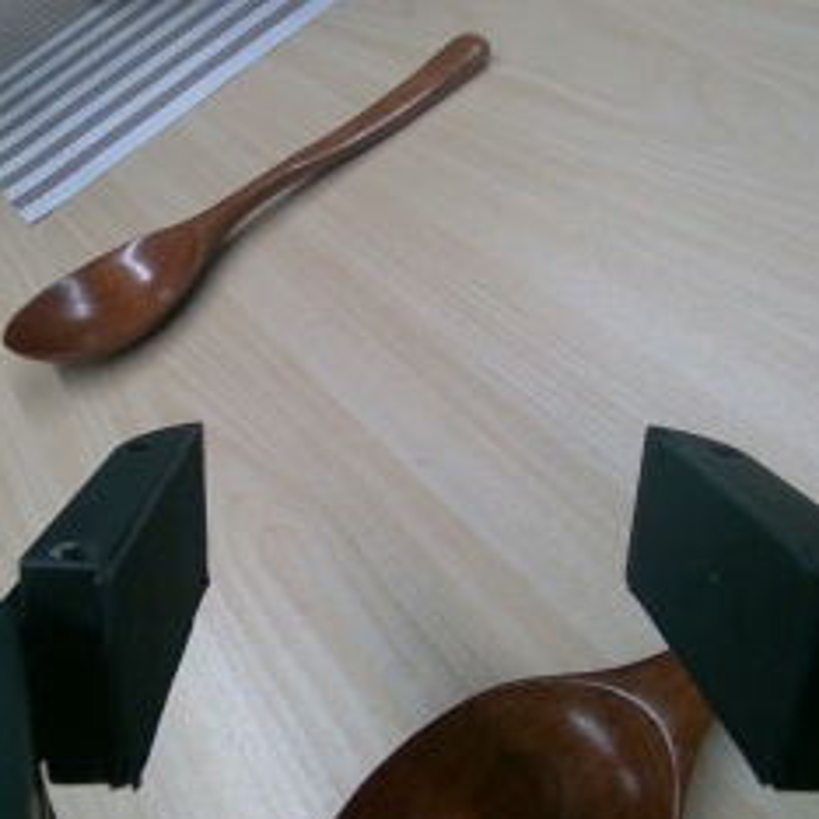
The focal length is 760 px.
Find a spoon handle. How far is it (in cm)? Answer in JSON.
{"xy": [456, 61], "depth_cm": 25.1}
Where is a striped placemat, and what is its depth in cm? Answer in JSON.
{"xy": [54, 78], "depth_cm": 36.6}
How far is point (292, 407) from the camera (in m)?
0.199
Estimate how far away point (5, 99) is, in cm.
37.2
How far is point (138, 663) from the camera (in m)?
0.074
